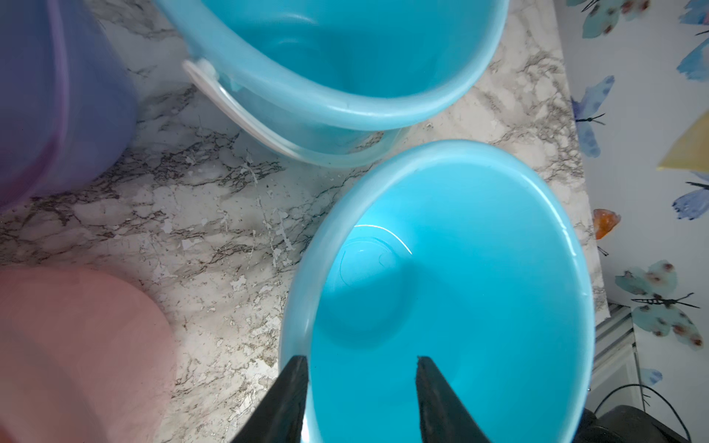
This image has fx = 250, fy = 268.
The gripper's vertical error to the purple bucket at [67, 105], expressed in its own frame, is 83 mm up.
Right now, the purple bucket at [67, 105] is 178 mm from the gripper tips.
